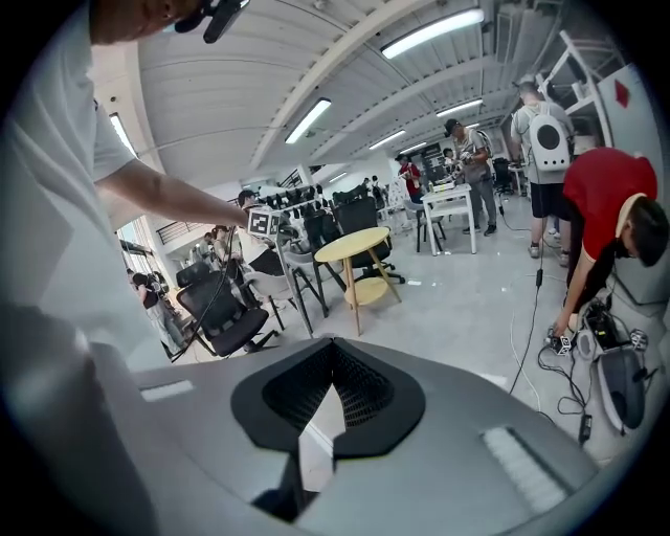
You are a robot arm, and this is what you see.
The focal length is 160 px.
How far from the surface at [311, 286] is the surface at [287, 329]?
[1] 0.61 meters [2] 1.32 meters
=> [1]
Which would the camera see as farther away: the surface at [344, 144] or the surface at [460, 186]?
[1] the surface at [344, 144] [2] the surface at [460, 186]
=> [1]
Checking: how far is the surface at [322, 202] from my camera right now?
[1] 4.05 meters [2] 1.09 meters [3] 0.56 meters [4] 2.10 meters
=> [1]
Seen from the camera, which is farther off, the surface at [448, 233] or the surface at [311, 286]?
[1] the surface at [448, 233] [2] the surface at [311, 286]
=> [1]
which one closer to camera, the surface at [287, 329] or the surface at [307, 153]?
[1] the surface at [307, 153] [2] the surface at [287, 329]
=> [2]
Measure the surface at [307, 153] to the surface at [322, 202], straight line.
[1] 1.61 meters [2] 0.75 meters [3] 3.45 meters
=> [1]
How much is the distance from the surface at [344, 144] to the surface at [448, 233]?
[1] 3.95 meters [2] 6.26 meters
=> [1]
